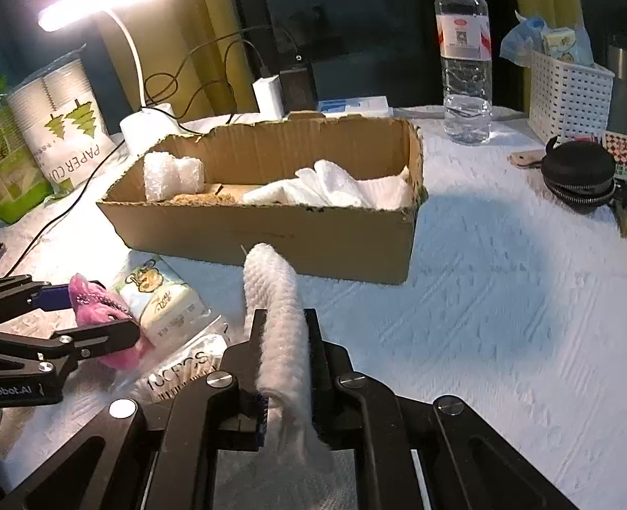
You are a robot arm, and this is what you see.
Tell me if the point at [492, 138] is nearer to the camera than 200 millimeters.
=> no
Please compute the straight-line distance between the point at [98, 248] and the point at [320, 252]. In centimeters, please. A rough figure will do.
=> 26 centimeters
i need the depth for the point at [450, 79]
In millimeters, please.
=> 293 millimeters
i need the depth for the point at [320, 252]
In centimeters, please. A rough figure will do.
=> 20 centimeters
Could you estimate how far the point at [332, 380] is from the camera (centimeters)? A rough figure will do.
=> 8 centimeters
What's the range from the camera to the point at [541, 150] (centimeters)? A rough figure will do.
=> 28 centimeters
